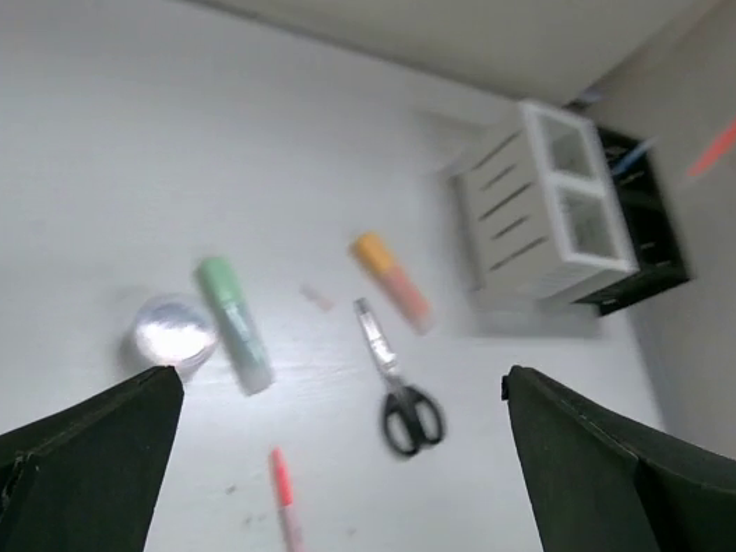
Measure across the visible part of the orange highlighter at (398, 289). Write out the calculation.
Actual span ~ 11.7 cm
Edge pixels: (359, 237), (428, 328)
Span in the image = sqrt((428 - 359)**2 + (328 - 237)**2) = 114 px
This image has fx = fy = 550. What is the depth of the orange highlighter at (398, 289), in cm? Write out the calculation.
Depth = focal length * actual span / span in the image = 550 * 11.7 / 114 = 56.4 cm
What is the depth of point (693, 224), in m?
0.765
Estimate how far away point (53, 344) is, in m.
0.394
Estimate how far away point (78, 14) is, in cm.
49.7
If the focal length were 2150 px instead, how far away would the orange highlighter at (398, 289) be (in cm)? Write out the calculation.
Depth = focal length * actual span / span in the image = 2150 * 11.7 / 114 = 220.7 cm
